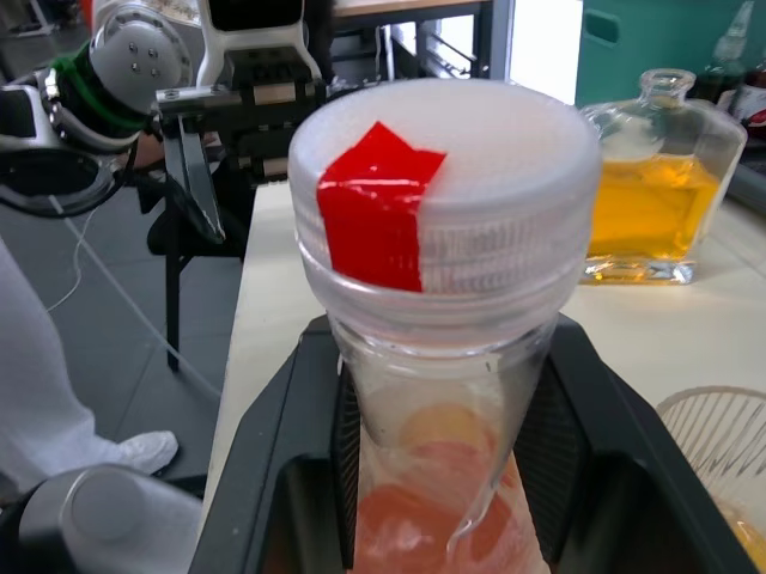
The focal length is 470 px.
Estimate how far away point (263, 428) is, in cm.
6.2
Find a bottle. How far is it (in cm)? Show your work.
Position in the image: (672, 150)
Endpoints: (664, 69), (664, 282)
Apparent size = 282 - 69 = 213 px
Physical size ≈ 14.8 cm
Depth = focal length · physical size / apparent size = 470 · 14.8 / 213 = 32.7 cm
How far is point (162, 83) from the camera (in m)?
0.275
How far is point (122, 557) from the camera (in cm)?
34.5
